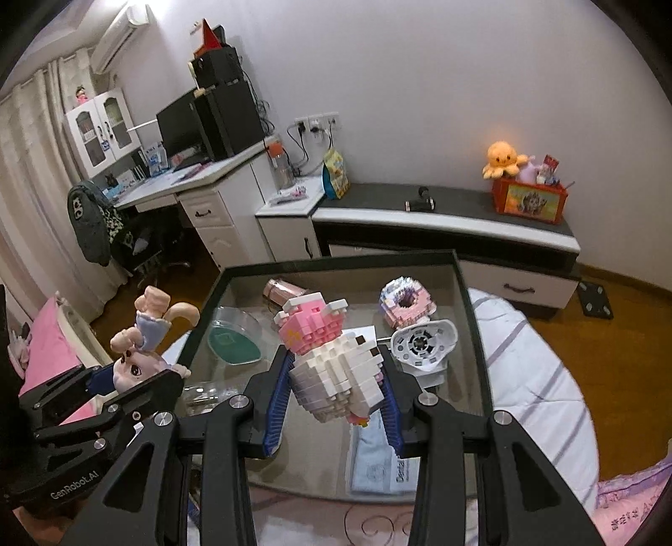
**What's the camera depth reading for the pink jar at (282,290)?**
27 centimeters

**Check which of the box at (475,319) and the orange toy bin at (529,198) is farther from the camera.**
the orange toy bin

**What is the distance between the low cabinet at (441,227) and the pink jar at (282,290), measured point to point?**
80 centimeters

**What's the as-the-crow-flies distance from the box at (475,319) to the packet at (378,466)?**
14 centimeters

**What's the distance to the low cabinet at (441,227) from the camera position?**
88 centimeters

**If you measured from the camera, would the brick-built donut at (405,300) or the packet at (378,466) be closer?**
the packet

